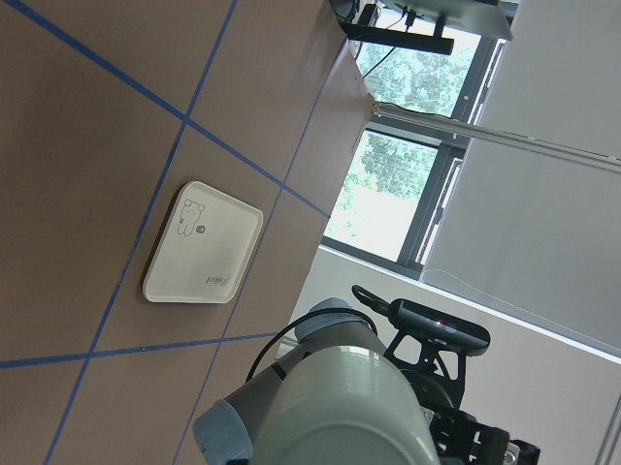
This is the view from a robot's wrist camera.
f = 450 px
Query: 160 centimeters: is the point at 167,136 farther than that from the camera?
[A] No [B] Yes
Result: [A] No
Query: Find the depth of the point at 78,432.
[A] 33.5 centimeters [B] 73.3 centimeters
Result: [B] 73.3 centimeters
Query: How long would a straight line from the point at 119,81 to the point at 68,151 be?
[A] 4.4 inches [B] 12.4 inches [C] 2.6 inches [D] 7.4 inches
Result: [A] 4.4 inches
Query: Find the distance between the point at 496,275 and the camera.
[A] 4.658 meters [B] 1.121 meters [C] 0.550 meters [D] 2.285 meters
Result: [D] 2.285 meters
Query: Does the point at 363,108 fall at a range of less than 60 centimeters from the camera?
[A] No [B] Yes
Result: [A] No
